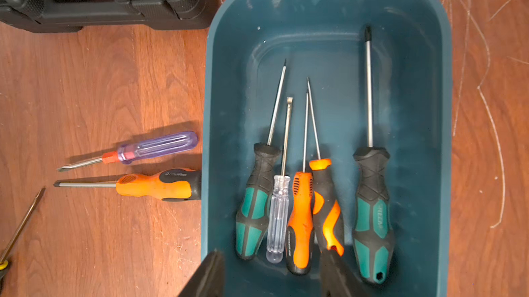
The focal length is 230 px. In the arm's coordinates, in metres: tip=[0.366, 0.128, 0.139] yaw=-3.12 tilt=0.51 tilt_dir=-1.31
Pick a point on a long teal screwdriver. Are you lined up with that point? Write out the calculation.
Long teal screwdriver: pixel (252, 216)
Going straight down, the gripper lands at: (294, 201)
Gap right in the image ≈ -0.036 m
Gap up in the image ≈ -0.011 m
Image right, in the arm's axes = (cos(yaw), sin(yaw)) = (cos(-3.12), sin(-3.12)) = (-1.000, -0.022)
Image up, in the arm's axes = (-sin(yaw), cos(yaw)) = (0.022, -1.000)
Move = gap right * image right + gap up * image up = -0.036 * (-1.000, -0.022) + (-0.011) * (0.022, -1.000) = (0.036, 0.012) m
Goal = tip + move = (0.366, 0.128) + (0.036, 0.012) = (0.402, 0.140) m
Length of the move = sqrt(0.036^2 + 0.012^2) = 0.038 m
Lined up (within 0.02 m)? 0.038 >= 0.02, so no
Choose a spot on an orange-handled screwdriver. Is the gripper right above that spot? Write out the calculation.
Orange-handled screwdriver: pixel (175, 185)
Going straight down, the gripper lands at: (294, 201)
Gap right in the image ≈ -0.109 m
Gap up in the image ≈ 0.012 m
Image right, in the arm's axes = (cos(yaw), sin(yaw)) = (cos(-3.12), sin(-3.12)) = (-1.000, -0.022)
Image up, in the arm's axes = (-sin(yaw), cos(yaw)) = (0.022, -1.000)
Move = gap right * image right + gap up * image up = -0.109 * (-1.000, -0.022) + 0.012 * (0.022, -1.000) = (0.109, -0.010) m
Goal = tip + move = (0.366, 0.128) + (0.109, -0.010) = (0.475, 0.118) m
Length of the move = sqrt(0.109^2 + (-0.010)^2) = 0.109 m
Lined up (within 0.02 m)? 0.109 >= 0.02, so no
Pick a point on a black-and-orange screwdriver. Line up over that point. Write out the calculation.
Black-and-orange screwdriver: pixel (326, 210)
Going straight down, the gripper lands at: (294, 201)
Gap right in the image ≈ 0.028 m
Gap up in the image ≈ -0.005 m
Image right, in the arm's axes = (cos(yaw), sin(yaw)) = (cos(-3.12), sin(-3.12)) = (-1.000, -0.022)
Image up, in the arm's axes = (-sin(yaw), cos(yaw)) = (0.022, -1.000)
Move = gap right * image right + gap up * image up = 0.028 * (-1.000, -0.022) + (-0.005) * (0.022, -1.000) = (-0.028, 0.004) m
Goal = tip + move = (0.366, 0.128) + (-0.028, 0.004) = (0.338, 0.132) m
Length of the move = sqrt((-0.028)^2 + 0.004^2) = 0.028 m
Already lined up (within 0.02 m)? 0.028 >= 0.02, so no
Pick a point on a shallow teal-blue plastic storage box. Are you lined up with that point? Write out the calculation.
Shallow teal-blue plastic storage box: pixel (299, 17)
Going straight down, the gripper lands at: (294, 201)
Gap right in the image ≈ 0.004 m
Gap up in the image ≈ 0.152 m
Image right, in the arm's axes = (cos(yaw), sin(yaw)) = (cos(-3.12), sin(-3.12)) = (-1.000, -0.022)
Image up, in the arm's axes = (-sin(yaw), cos(yaw)) = (0.022, -1.000)
Move = gap right * image right + gap up * image up = 0.004 * (-1.000, -0.022) + 0.152 * (0.022, -1.000) = (-0.001, -0.152) m
Goal = tip + move = (0.366, 0.128) + (-0.001, -0.152) = (0.365, -0.024) m
Length of the move = sqrt((-0.001)^2 + (-0.152)^2) = 0.152 m
Lined up (within 0.02 m)? 0.152 >= 0.02, so no
